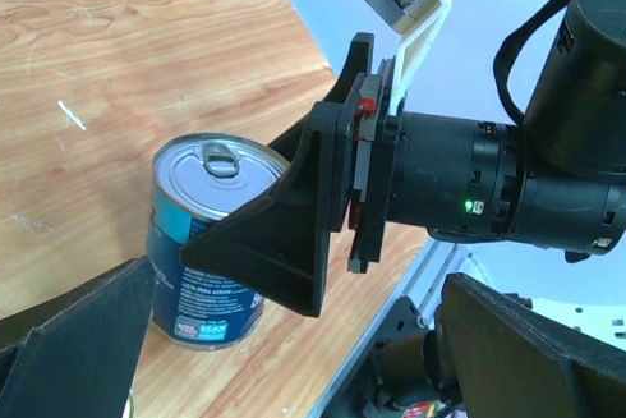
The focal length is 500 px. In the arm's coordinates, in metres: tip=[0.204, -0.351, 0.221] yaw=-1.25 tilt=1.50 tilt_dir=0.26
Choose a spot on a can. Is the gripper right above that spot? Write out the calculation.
Can: at (207, 174)
Going straight down, the gripper lands at: (45, 401)
Error right in the image ≈ 0.013 m
Error up in the image ≈ 0.102 m
Image right, in the arm's axes = (cos(yaw), sin(yaw)) = (cos(-1.25), sin(-1.25)) = (0.315, -0.949)
Image up, in the arm's axes = (-sin(yaw), cos(yaw)) = (0.949, 0.315)
Move = error right × image right + error up × image up = 0.013 × (0.315, -0.949) + 0.102 × (0.949, 0.315) = (0.101, 0.020) m
Target = tip + move = (0.204, -0.351) + (0.101, 0.020) = (0.305, -0.331) m
Distance to move = √(0.101² + 0.020²) = 0.103 m
Lined up (within 0.02 m)? 0.103 ≥ 0.02, so no
